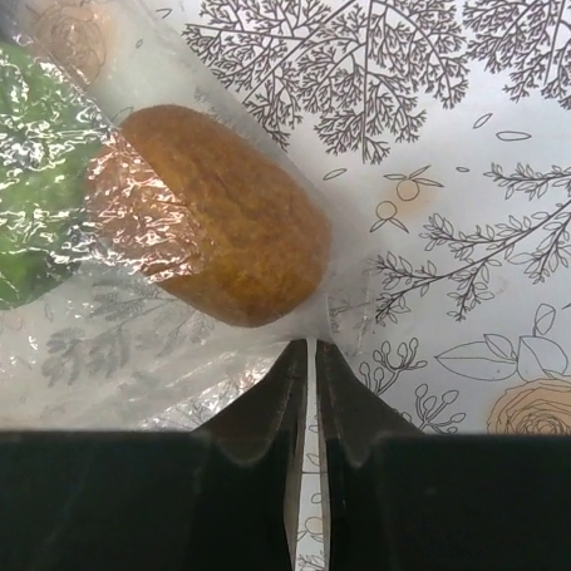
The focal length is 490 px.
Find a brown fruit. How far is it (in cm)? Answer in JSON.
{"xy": [191, 203], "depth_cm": 11.2}
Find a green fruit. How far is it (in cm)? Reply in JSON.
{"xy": [6, 138], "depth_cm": 12.3}
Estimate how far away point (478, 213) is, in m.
0.147
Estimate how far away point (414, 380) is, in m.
0.168
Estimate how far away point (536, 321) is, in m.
0.153
